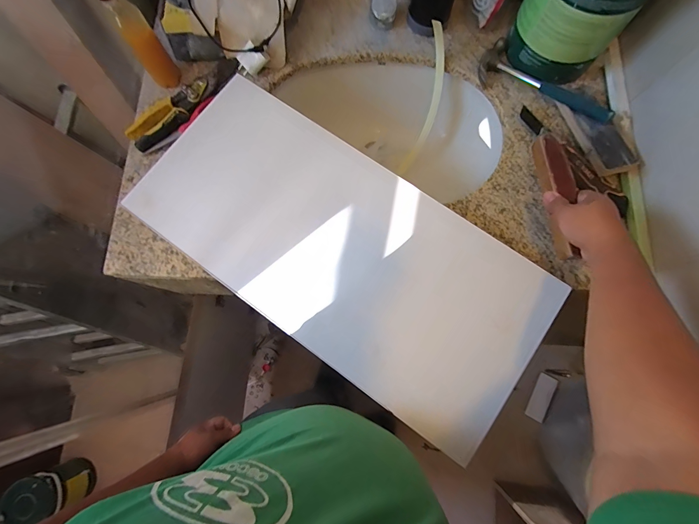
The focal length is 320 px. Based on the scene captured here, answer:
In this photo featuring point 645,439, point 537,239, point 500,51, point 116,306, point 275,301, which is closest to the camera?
point 645,439

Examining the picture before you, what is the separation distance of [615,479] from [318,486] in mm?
224

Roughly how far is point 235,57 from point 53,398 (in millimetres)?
1593

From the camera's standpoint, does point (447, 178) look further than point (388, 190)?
Yes

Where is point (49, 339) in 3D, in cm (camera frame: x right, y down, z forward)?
(-98.3, 25.5, 105.5)

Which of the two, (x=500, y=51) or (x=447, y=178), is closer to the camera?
(x=500, y=51)

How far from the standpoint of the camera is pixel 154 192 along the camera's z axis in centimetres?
50.9

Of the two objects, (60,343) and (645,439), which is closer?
(645,439)

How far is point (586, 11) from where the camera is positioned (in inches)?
18.95

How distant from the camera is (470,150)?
71.0 centimetres

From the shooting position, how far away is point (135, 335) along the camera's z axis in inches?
46.62

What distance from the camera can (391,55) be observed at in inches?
24.78

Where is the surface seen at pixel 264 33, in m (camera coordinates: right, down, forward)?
(-0.152, -0.409, 0.576)

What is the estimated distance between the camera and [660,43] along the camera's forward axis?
1.707 ft

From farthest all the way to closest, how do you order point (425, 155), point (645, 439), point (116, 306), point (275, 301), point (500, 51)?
point (116, 306), point (425, 155), point (500, 51), point (275, 301), point (645, 439)

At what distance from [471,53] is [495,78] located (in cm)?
7.1

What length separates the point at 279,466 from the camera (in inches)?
10.36

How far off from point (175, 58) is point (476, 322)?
2.420 feet

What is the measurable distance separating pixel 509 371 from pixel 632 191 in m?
0.376

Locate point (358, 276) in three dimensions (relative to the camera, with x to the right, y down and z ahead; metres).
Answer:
(0.014, 0.022, 0.495)

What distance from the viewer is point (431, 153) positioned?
74.2 cm

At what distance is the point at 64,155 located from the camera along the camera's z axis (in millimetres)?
1057

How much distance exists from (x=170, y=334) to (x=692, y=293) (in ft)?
4.889
